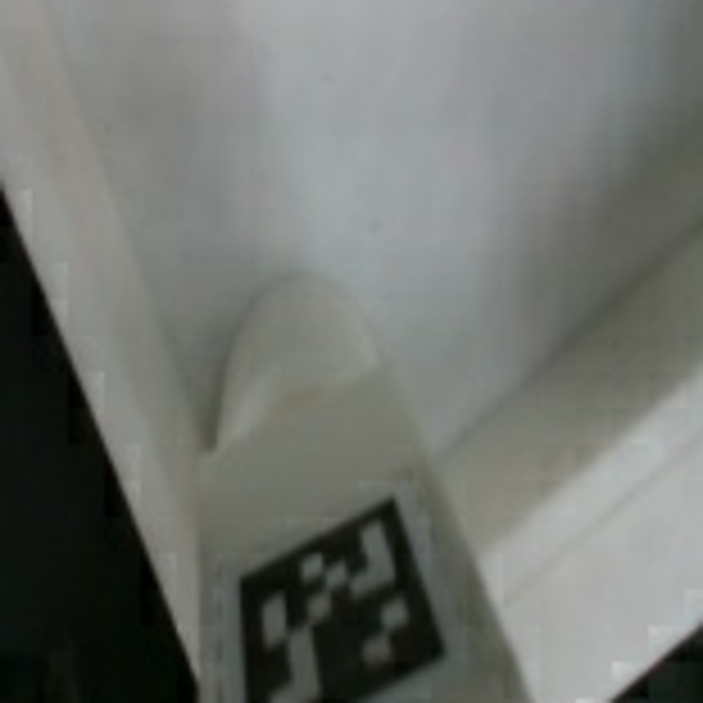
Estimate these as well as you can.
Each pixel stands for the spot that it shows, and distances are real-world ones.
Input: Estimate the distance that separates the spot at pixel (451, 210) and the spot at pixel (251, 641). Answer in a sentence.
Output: The distance from the spot at pixel (451, 210) to the spot at pixel (251, 641) is 7.5 cm.
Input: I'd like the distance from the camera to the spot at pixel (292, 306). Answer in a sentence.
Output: Along the camera's viewing axis, the spot at pixel (292, 306) is 13.1 cm out.
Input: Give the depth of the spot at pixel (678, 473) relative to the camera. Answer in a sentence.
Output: Relative to the camera, the spot at pixel (678, 473) sits at a depth of 12.6 cm.
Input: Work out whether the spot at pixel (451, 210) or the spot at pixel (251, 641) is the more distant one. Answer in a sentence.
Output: For the spot at pixel (451, 210) versus the spot at pixel (251, 641), the deeper object is the spot at pixel (451, 210).
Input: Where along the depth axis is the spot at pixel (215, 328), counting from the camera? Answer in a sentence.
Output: The distance from the camera to the spot at pixel (215, 328) is 13.9 cm.
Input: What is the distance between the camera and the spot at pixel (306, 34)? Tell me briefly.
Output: The spot at pixel (306, 34) sits 13.1 cm from the camera.
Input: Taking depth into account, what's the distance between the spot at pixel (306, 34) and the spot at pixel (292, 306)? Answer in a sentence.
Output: The direct distance between the spot at pixel (306, 34) and the spot at pixel (292, 306) works out to 2.8 cm.
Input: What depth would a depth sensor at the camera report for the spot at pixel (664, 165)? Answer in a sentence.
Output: The scene depth at the spot at pixel (664, 165) is 14.3 cm.
